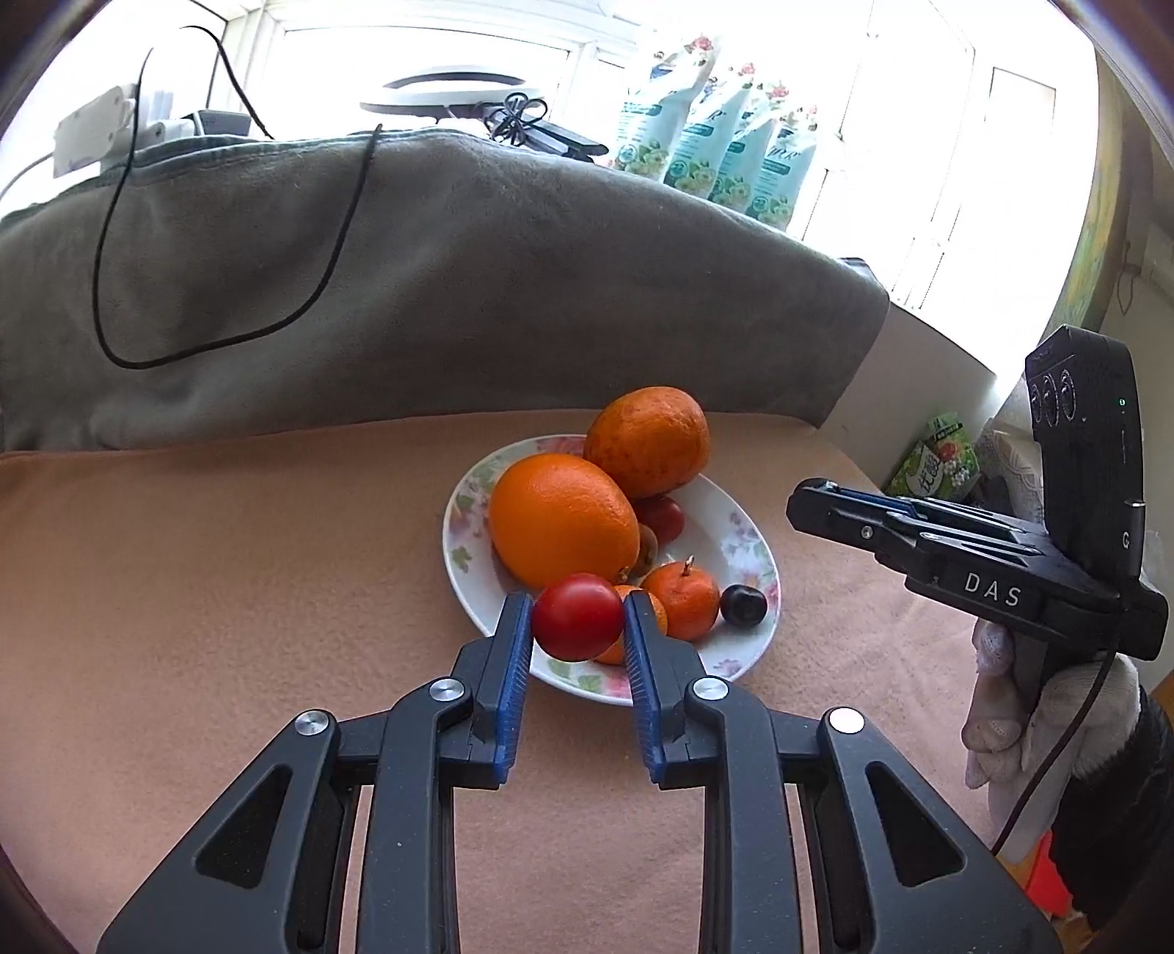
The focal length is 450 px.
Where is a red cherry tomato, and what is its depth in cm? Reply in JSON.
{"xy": [577, 621], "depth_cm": 10.9}
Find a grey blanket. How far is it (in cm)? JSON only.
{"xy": [499, 276], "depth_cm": 23.1}
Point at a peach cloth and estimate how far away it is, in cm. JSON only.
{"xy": [226, 584], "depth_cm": 17.2}
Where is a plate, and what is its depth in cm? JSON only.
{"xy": [723, 538], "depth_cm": 26.0}
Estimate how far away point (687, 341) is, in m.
0.329
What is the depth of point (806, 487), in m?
0.176
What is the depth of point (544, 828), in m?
0.136
